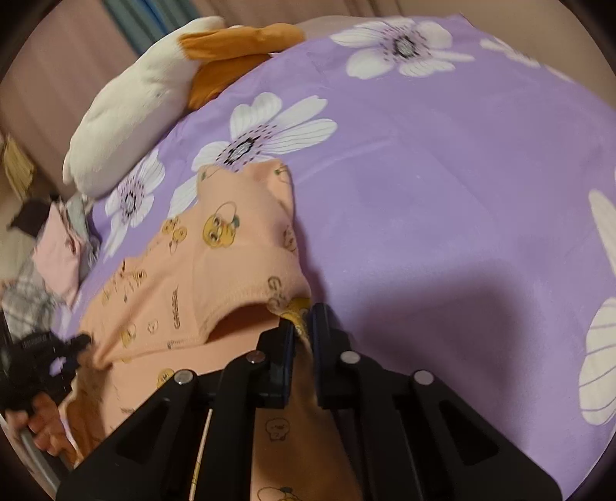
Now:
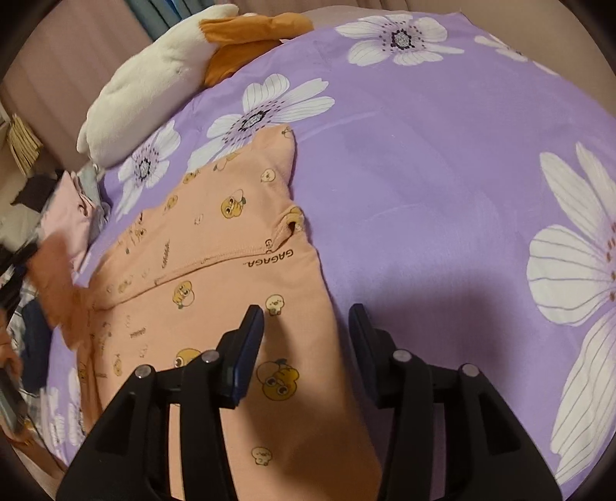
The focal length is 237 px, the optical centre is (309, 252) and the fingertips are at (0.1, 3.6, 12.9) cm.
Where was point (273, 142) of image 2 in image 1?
[265, 185]
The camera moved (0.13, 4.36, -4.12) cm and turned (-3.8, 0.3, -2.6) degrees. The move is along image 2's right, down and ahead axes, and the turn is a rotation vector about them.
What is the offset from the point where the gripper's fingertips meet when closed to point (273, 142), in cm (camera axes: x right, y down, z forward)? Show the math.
Same point in image 1: (265, 185)
Lens distortion: too large to triangulate
Depth by eye ~ 21.5 cm
Right of the camera ~ -3.5 cm
Down from the camera ~ -10.9 cm
From the fingertips = (right, down, depth) - fingertips = (-3.5, -10.9, 21.5) - (0.1, 3.6, 12.9) = (-3.6, -14.5, 8.6) cm
If I closed now, would that point be between the fingertips? no
